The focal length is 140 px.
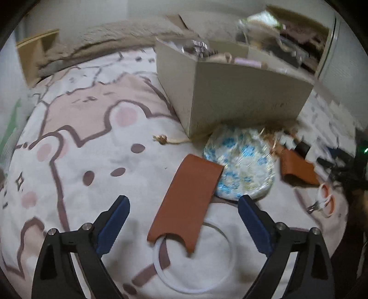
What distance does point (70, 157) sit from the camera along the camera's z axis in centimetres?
16.3

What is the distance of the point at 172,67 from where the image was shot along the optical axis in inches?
7.27

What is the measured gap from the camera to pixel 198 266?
0.107 meters

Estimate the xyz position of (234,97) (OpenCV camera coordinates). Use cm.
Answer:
(6.7, -7.9, 16.4)

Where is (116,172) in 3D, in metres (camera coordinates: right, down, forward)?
(-0.082, 0.018, 0.162)

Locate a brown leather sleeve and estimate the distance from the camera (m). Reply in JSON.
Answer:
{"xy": [186, 202], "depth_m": 0.134}

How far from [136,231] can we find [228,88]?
188 millimetres

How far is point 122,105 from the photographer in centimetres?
24.8

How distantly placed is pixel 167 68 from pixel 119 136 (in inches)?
5.77

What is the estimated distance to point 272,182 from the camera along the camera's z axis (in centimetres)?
15.5

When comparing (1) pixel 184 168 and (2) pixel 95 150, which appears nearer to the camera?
(1) pixel 184 168

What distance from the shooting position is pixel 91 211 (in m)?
0.125

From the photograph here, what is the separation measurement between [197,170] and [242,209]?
6.6 cm

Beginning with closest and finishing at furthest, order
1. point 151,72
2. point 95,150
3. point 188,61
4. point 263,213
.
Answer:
point 263,213, point 188,61, point 95,150, point 151,72

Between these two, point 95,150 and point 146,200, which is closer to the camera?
point 146,200

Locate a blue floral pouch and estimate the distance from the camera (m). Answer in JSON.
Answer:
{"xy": [241, 170], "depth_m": 0.173}

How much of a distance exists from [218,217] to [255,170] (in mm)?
81

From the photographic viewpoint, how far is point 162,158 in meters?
0.181

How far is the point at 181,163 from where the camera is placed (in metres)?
0.158
